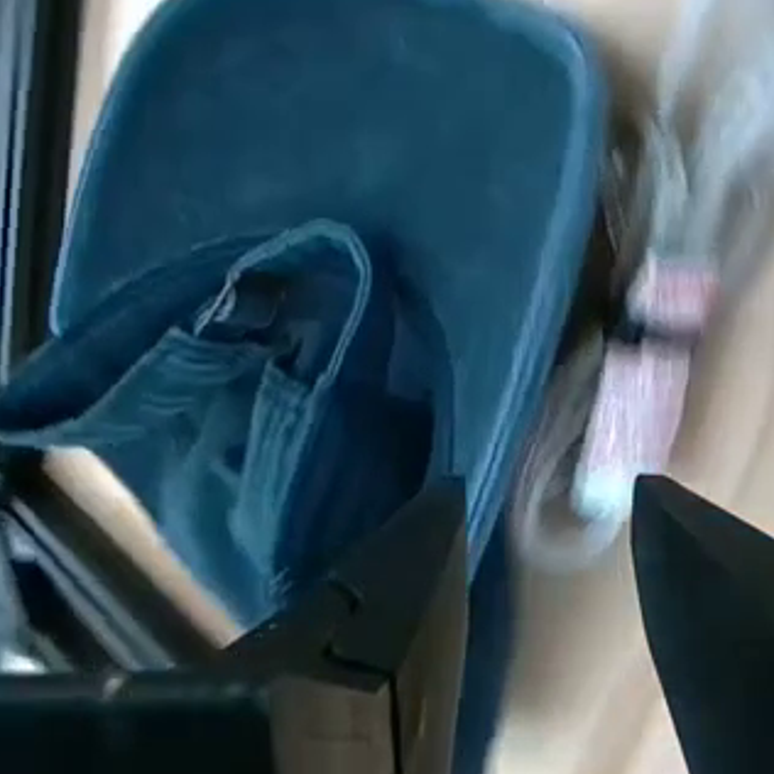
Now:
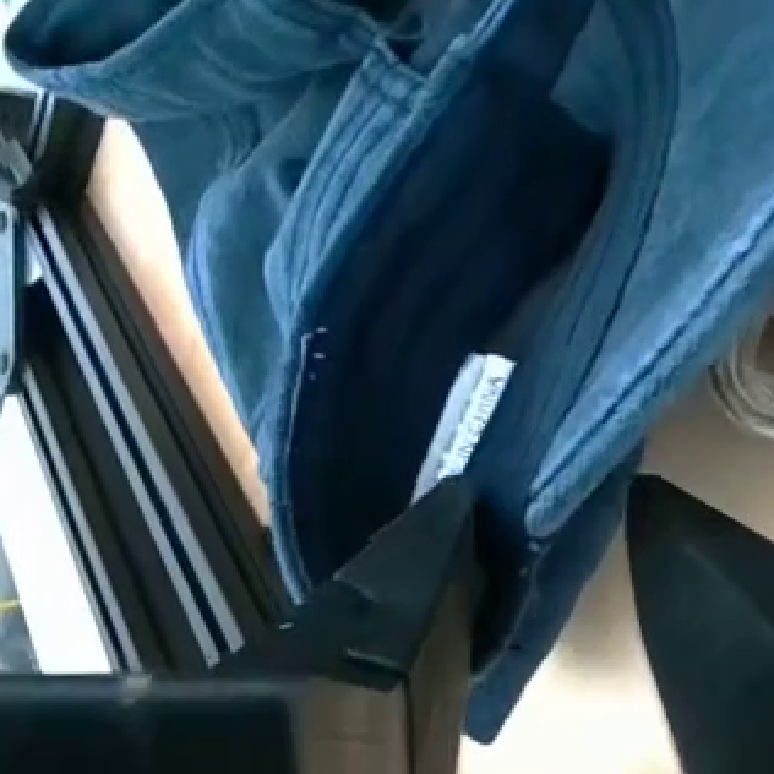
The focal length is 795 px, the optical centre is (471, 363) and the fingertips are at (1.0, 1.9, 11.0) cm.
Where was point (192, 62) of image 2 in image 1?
[141, 406]
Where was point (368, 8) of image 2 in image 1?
[254, 340]
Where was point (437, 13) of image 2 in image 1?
[300, 330]
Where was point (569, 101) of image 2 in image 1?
[397, 388]
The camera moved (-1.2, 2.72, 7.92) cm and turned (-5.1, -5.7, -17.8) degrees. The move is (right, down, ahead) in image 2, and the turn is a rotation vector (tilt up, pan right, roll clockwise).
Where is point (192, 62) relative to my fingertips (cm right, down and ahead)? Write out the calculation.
Same point in image 1: (141, 406)
Lens distortion: small
Without the rotation = (141, 406) rotated by (5.1, 5.7, 17.8) degrees = (241, 248)
Shift in y = 248 - 62 = 186 px
Pixels from centre = 248 - 363 = -115 px
Depth = (focal length * move down - pixels from centre * move ahead) / shift = (795 * 2.72 - (-115) * 7.92) / 186 = (2162.4 - (-910.8)) / 186 = 3073.2 / 186 = 16.5 cm
Right of the camera = (x - centre x) * depth / focal length = (192 - 471) * 16.5 / 795 = -5.8 cm
Down from the camera = (y - centre y) * depth / focal length = (62 - 363) * 16.5 / 795 = -6.2 cm
From the fingertips = (right, down, depth) - fingertips = (-5.8, -6.2, 16.5) - (1.0, 1.9, 11.0) = (-6.8, -8.1, 5.5) cm
If I closed now, would that point be between the fingertips? no
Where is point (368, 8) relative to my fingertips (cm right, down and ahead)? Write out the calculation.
Same point in image 1: (254, 340)
Lens distortion: small
Without the rotation = (254, 340) rotated by (5.1, 5.7, 17.8) degrees = (362, 218)
Shift in y = 218 - 8 = 210 px
Pixels from centre = 218 - 363 = -145 px
Depth = (focal length * move down - pixels from centre * move ahead) / shift = (795 * 2.72 - (-145) * 7.92) / 210 = (2162.4 - (-1148.4)) / 210 = 3310.8 / 210 = 15.8 cm
Right of the camera = (x - centre x) * depth / focal length = (368 - 471) * 15.8 / 795 = -2.0 cm
Down from the camera = (y - centre y) * depth / focal length = (8 - 363) * 15.8 / 795 = -7.1 cm
From the fingertips = (right, down, depth) - fingertips = (-2.0, -7.1, 15.8) - (1.0, 1.9, 11.0) = (-3.0, -9.0, 4.8) cm
If I closed now, would that point be between the fingertips? no
